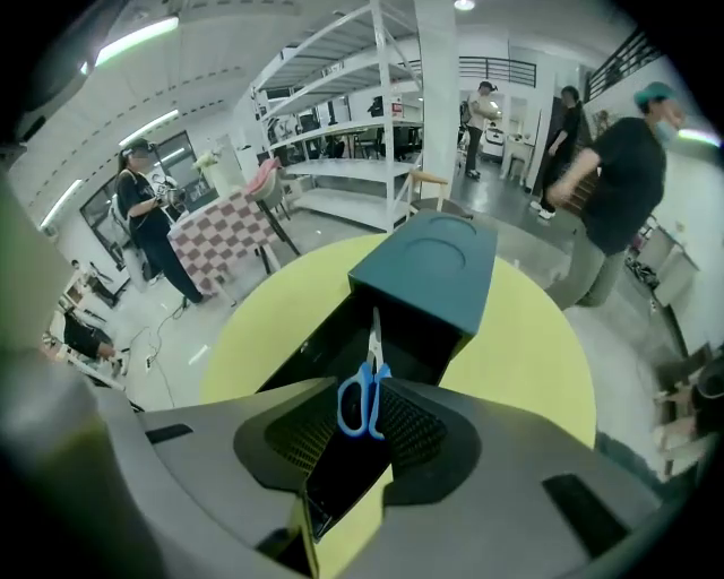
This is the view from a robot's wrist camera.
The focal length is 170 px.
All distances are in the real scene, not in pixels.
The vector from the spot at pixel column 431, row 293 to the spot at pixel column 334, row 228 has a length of 1.86 metres.
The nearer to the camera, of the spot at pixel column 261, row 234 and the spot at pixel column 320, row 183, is the spot at pixel column 261, row 234.
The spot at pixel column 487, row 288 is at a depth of 0.16 metres.
